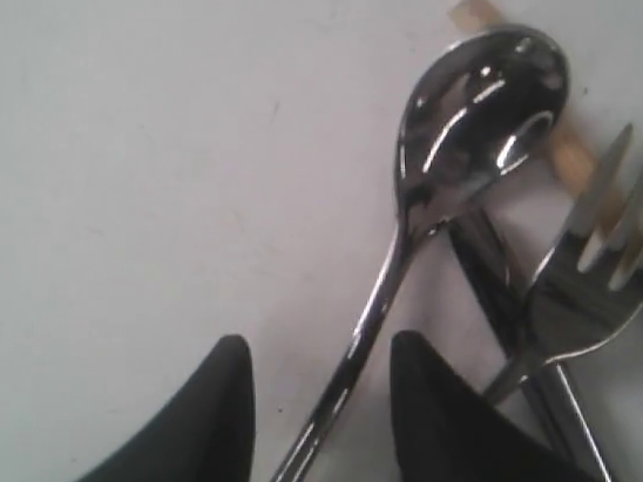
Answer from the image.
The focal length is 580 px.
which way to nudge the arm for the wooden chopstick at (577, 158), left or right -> right
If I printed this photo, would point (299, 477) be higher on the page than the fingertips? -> no
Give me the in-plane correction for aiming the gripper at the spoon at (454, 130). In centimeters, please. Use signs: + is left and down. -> -3.3, -5.3
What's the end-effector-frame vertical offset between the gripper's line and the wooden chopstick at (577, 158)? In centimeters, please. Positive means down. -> -4.6
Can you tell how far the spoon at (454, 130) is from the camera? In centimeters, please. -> 13.1
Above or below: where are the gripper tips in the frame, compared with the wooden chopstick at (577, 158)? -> below
